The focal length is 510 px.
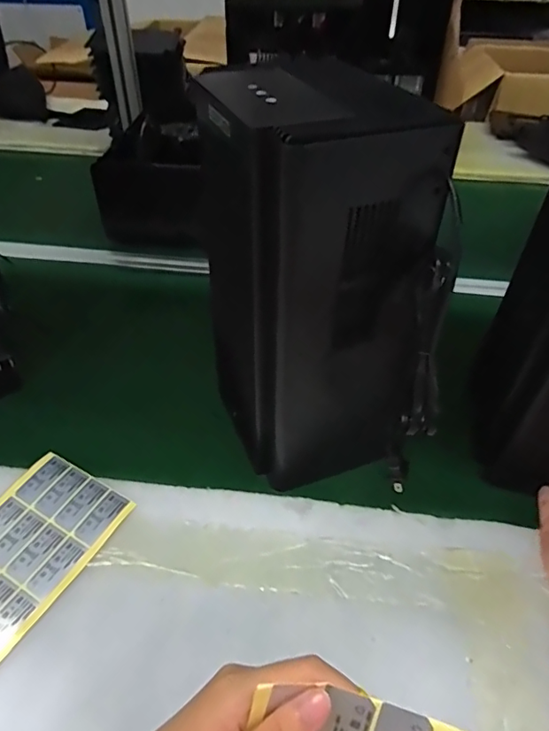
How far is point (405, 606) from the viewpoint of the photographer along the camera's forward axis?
0.44 metres

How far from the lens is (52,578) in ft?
1.47

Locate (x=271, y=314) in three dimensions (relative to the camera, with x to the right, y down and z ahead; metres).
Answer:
(-0.002, -0.039, 0.396)

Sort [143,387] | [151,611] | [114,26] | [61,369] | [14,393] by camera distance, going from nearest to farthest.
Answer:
[151,611], [14,393], [61,369], [143,387], [114,26]

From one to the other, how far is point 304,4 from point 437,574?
77.7 centimetres

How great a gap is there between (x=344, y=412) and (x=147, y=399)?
421 millimetres

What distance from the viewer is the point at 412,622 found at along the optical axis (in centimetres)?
42.7

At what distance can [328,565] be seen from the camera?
18.15 inches

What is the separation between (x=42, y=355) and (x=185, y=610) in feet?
1.33

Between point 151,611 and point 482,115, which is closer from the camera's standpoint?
point 151,611

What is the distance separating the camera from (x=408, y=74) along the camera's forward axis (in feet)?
3.84

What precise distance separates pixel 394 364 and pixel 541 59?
1564 millimetres

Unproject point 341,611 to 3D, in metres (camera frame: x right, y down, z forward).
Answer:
(0.057, 0.209, 0.432)

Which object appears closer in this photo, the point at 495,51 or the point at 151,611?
the point at 151,611

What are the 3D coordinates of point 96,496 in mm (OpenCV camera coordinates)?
(-175, 129, 503)

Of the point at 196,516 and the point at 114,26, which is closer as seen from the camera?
the point at 196,516

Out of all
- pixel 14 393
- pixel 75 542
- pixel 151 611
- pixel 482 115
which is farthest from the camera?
pixel 482 115

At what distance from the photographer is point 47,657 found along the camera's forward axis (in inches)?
15.92

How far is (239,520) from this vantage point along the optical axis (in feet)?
1.60

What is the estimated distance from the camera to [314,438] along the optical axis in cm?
51.6

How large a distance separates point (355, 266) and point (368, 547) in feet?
0.85

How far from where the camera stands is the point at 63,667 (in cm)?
40.1

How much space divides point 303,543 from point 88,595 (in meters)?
0.19
